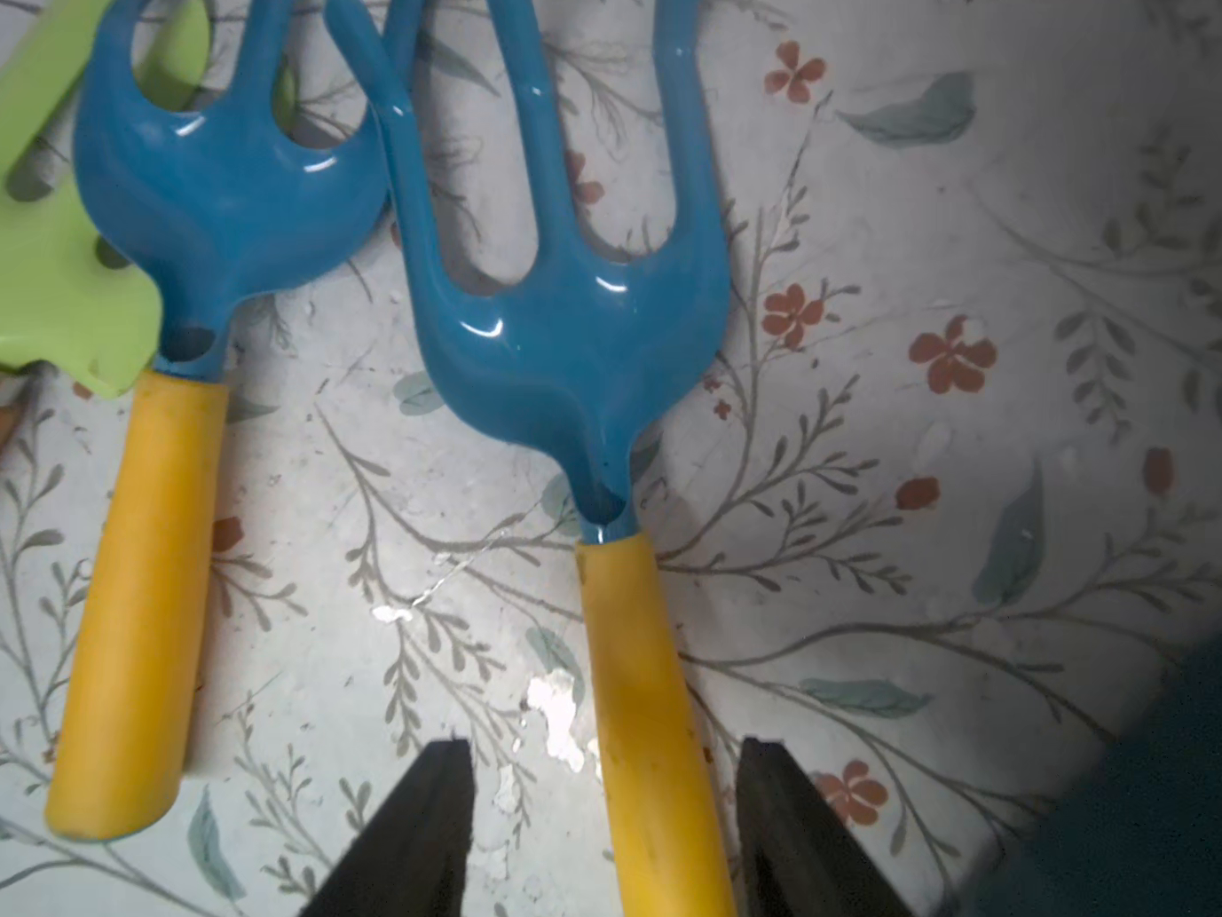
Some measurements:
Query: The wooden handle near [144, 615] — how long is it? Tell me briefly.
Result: At full length, the wooden handle near [144, 615] measures close to 10 centimeters.
